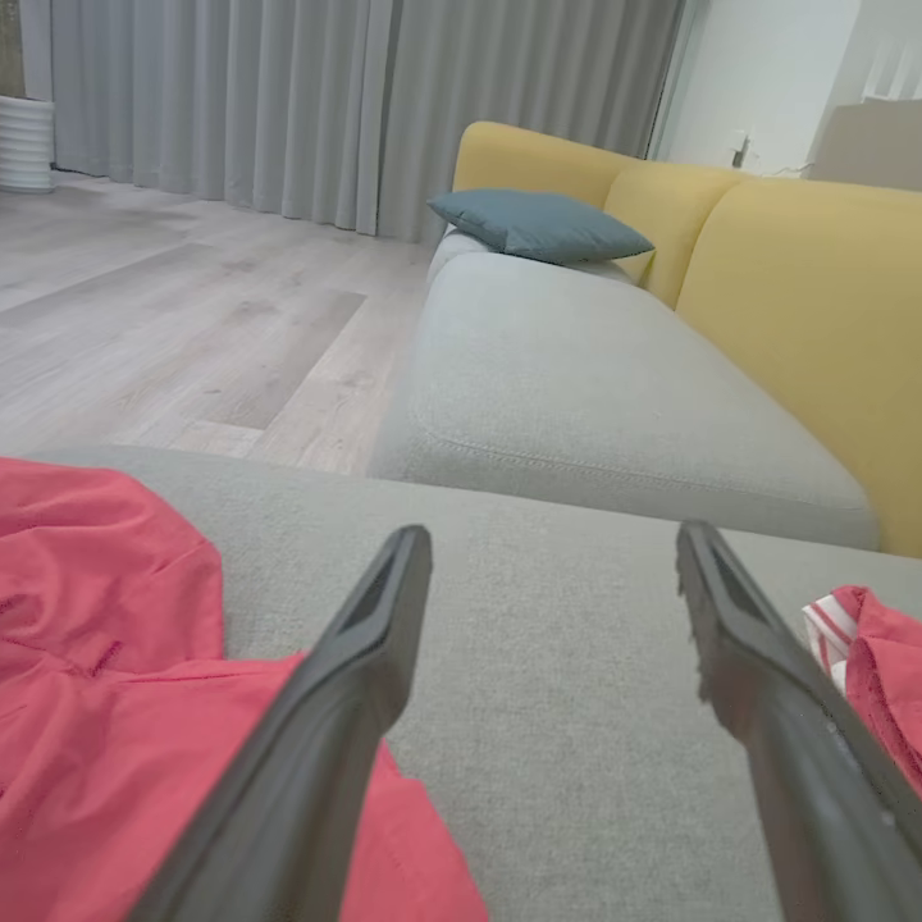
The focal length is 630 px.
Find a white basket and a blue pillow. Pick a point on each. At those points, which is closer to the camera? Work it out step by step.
White basket: pixel (17, 174), depth ≈ 245.4 cm
Blue pillow: pixel (541, 226), depth ≈ 160.9 cm
Depths: 160.9 < 245.4
Closer to the camera: blue pillow
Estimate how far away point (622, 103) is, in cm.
327.8
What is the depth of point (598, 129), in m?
3.325
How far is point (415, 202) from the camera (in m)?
3.404
